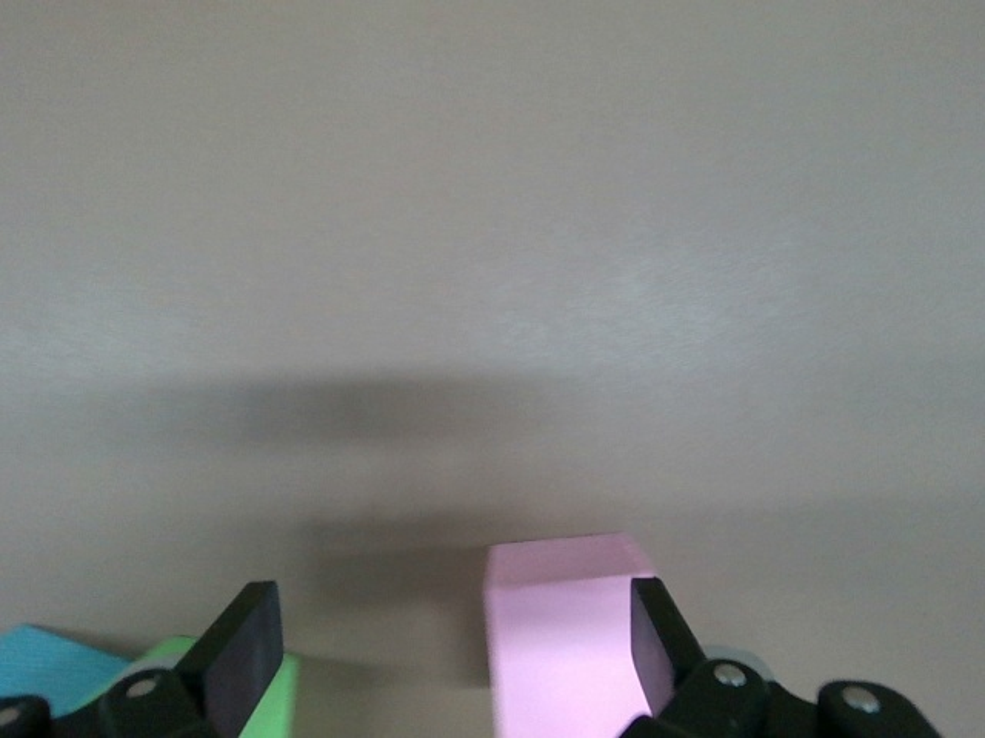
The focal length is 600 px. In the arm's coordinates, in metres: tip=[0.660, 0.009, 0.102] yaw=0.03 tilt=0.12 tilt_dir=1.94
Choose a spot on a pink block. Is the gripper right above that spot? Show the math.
Pink block: at (562, 672)
Going straight down, the gripper lands at: (480, 503)
Error right in the image ≈ 0.032 m
Error up in the image ≈ -0.050 m
Image right, in the arm's axes = (cos(yaw), sin(yaw)) = (cos(0.03), sin(0.03)) = (1.000, 0.030)
Image up, in the arm's axes = (-sin(yaw), cos(yaw)) = (-0.030, 1.000)
Move = error right × image right + error up × image up = 0.032 × (1.000, 0.030) + (-0.050) × (-0.030, 1.000) = (0.034, -0.049) m
New position = tip + move = (0.660, 0.009) + (0.034, -0.049) = (0.694, -0.040) m
Distance to move = √(0.034² + (-0.049)²) = 0.060 m
Lined up (within 0.02 m)? 0.060 ≥ 0.02, so no
